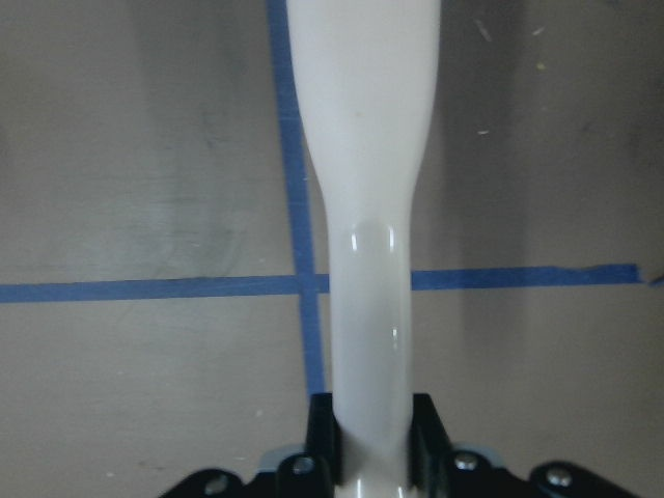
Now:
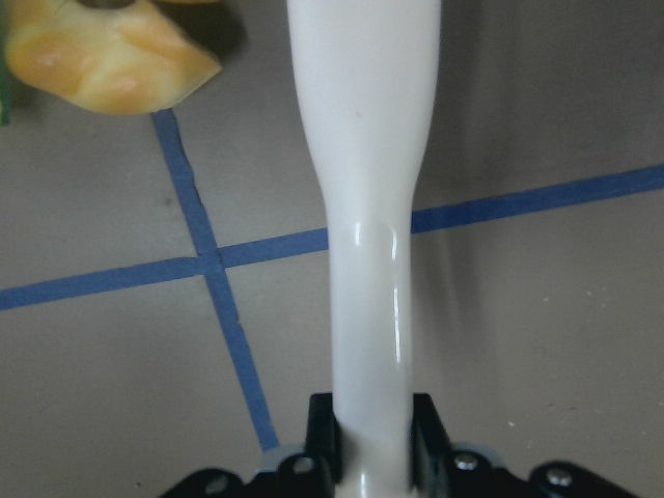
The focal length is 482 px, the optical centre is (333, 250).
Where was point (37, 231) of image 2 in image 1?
out of view
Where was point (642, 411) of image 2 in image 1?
hidden
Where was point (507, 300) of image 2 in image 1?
[91, 368]
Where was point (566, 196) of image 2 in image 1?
[124, 292]
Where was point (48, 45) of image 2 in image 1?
out of view
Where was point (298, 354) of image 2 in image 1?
out of view
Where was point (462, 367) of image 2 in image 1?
[63, 419]
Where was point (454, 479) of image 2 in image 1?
on the gripper
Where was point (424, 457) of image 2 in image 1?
on the gripper
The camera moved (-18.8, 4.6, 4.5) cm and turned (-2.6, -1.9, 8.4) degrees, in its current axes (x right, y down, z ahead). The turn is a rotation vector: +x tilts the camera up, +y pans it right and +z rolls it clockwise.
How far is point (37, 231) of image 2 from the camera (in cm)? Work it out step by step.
In image 1: out of view, so can't triangulate
Estimated depth ≈ 21.3 cm
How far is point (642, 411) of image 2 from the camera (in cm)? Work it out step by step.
In image 1: hidden, so can't triangulate
Estimated depth ≈ 23.5 cm
